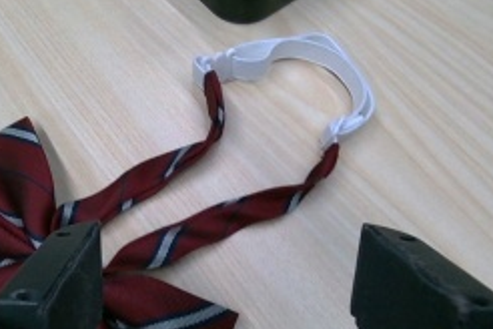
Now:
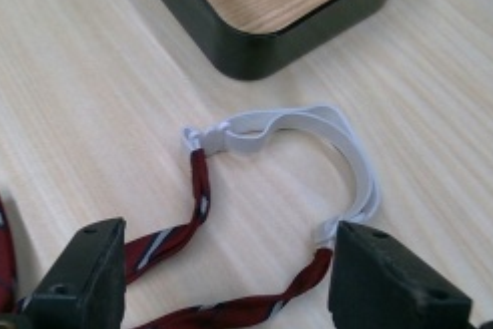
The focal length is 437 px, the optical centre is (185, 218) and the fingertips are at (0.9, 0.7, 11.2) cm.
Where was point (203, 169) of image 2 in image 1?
[217, 85]
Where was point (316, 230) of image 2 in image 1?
[320, 137]
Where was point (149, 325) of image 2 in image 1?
[178, 224]
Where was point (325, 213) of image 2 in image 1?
[327, 125]
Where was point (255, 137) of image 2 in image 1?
[259, 59]
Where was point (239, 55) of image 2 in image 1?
out of view
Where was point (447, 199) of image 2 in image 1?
[433, 107]
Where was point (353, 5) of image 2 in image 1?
out of view
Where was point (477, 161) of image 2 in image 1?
[455, 76]
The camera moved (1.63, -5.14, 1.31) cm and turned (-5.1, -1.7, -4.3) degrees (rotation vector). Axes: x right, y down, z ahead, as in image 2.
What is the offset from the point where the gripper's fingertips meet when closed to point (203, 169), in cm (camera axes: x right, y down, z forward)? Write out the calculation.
Match in image 1: (217, 85)
Lens distortion: small
Without the rotation = (217, 85) rotated by (5.1, 1.7, 4.3) degrees = (243, 44)
Disparity in y = 44 - 169 = -125 px
Pixels from centre = 44 - 218 = -174 px
Depth = (focal length * move down - pixels from centre * move ahead) / disparity = (437 * (-5.14) - (-174) * 1.31) / (-125) = (-2246.18 - (-227.94)) / (-125) = -2018.24 / (-125) = 16.1 cm
Right of the camera = (x - centre x) * depth / focal length = (203 - 185) * 16.1 / 437 = 0.7 cm
Down from the camera = (y - centre y) * depth / focal length = (169 - 218) * 16.1 / 437 = -1.8 cm
Offset = (right, down, depth) - fingertips = (0.7, -1.8, 16.1) - (0.9, 0.7, 11.2) = (-0.2, -2.5, 4.9) cm
Would closing now pinch that exact spot? no
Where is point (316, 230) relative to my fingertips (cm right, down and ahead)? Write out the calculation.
Match in image 1: (320, 137)
Lens distortion: small
Without the rotation = (320, 137) rotated by (5.1, 1.7, 4.3) degrees = (345, 106)
Disparity in y = 106 - 230 = -124 px
Pixels from centre = 106 - 218 = -112 px
Depth = (focal length * move down - pixels from centre * move ahead) / disparity = (437 * (-5.14) - (-112) * 1.31) / (-124) = (-2246.18 - (-146.72)) / (-124) = -2099.46 / (-124) = 16.9 cm
Right of the camera = (x - centre x) * depth / focal length = (316 - 185) * 16.9 / 437 = 5.1 cm
Down from the camera = (y - centre y) * depth / focal length = (230 - 218) * 16.9 / 437 = 0.5 cm
Offset = (right, down, depth) - fingertips = (5.1, 0.5, 16.9) - (0.9, 0.7, 11.2) = (4.2, -0.2, 5.7) cm
Would closing now pinch that exact spot? no
